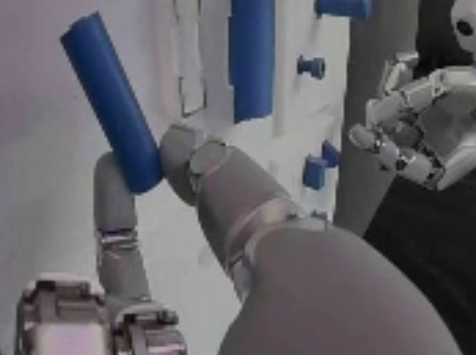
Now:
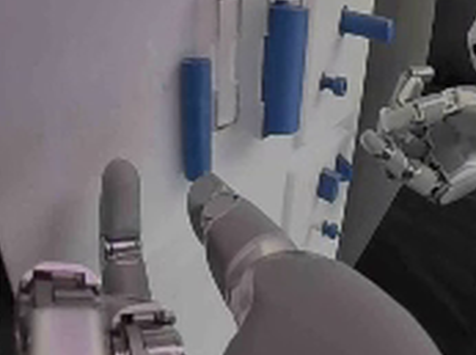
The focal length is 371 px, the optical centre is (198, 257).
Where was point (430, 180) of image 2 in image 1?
[425, 167]
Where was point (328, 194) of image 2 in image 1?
[315, 182]
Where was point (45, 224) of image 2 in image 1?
[4, 223]
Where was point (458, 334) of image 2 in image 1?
[461, 320]
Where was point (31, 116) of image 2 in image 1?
out of view
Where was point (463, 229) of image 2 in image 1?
[462, 214]
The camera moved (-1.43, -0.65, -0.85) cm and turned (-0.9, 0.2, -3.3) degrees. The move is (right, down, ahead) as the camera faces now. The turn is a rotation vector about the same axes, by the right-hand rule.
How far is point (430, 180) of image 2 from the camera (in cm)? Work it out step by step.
Match in image 1: (425, 167)
Lens distortion: too large to triangulate
Depth ≈ 30.4 cm
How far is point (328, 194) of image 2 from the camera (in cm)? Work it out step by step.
Match in image 1: (315, 182)
Lens distortion: too large to triangulate
Depth ≈ 33.0 cm
